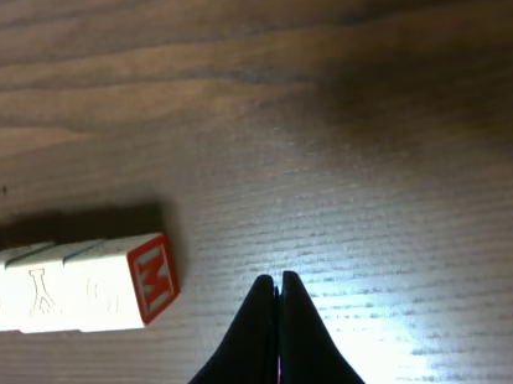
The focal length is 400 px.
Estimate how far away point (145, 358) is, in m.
0.186
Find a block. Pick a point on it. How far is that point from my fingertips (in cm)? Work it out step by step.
Where the fingertips would meet: at (269, 307), depth: about 9.5 cm
Block: at (123, 280), depth: about 15.0 cm
Forward = object depth - fingertip depth = 15.0 - 9.5 = 5.5 cm
Right of the fingertips: about -5.5 cm
Down from the fingertips: about 1.1 cm
Straight-line distance = sqrt(forward^2 + right^2 + down^2) = sqrt(5.5^2 + (-5.5)^2 + 1.1^2) = 7.9 cm
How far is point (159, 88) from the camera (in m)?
0.170
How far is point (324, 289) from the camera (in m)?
0.160
